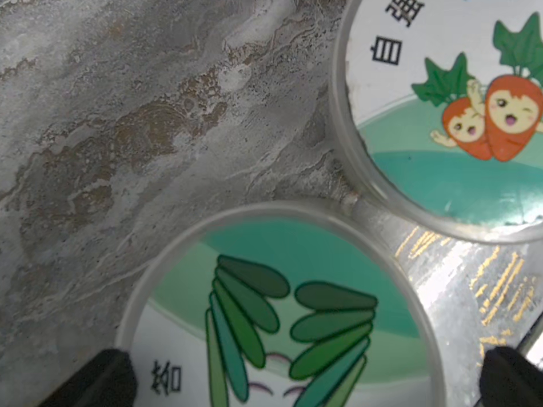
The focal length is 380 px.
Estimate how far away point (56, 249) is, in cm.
18.6
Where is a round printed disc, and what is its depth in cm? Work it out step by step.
Location: (276, 336)
Endpoints: (132, 361), (439, 361)
Apparent size = 439 − 132 = 307 px
True size ≈ 7.1 cm
Depth = focal length × true size ÷ apparent size = 380 × 7.1 ÷ 307 = 8.8 cm
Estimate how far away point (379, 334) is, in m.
0.087
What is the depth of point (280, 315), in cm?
8.9
